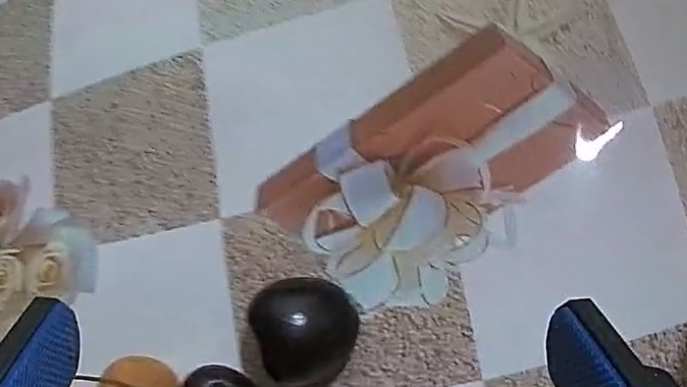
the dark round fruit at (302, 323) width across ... 1 inch
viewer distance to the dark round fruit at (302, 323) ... 6 inches
